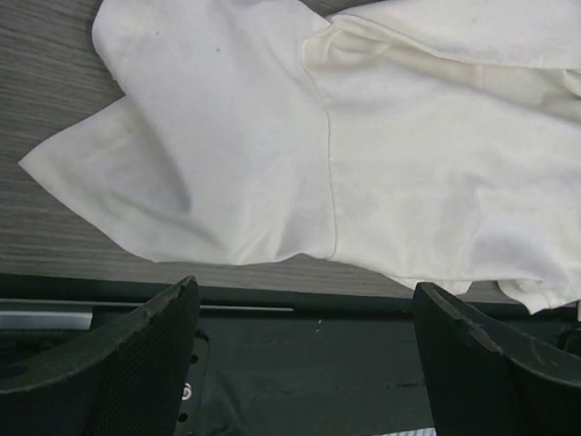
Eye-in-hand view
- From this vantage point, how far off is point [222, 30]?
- Roughly 0.240 meters
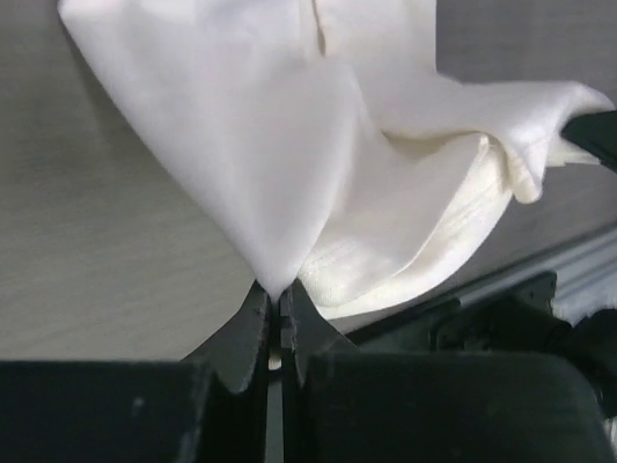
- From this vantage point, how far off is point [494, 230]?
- Roughly 0.450 meters
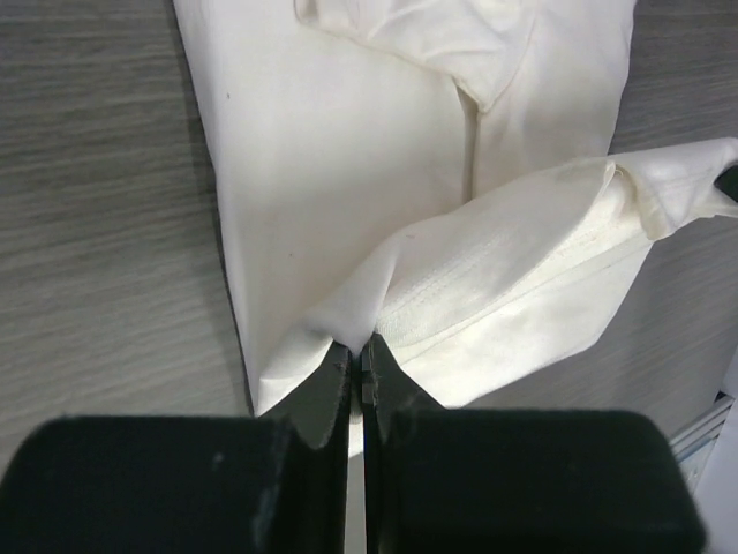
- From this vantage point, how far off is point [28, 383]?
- Roughly 0.174 meters
